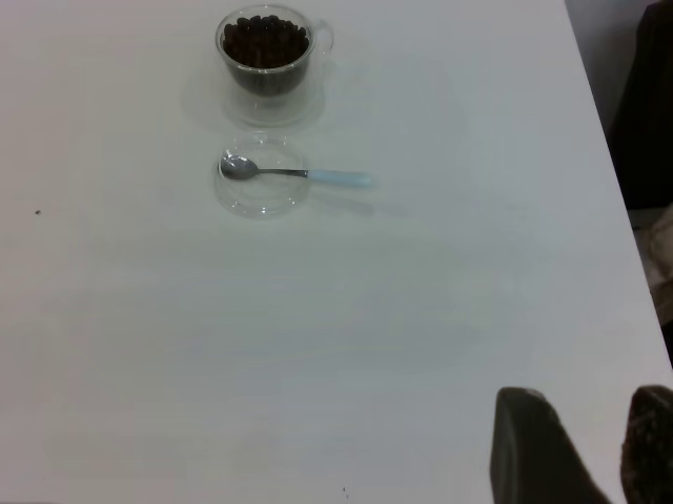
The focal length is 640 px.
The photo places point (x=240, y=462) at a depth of 18 inches.
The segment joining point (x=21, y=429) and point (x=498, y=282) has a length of 15 inches.
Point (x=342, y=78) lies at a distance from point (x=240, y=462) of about 15 inches.
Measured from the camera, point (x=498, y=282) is 21 inches away.
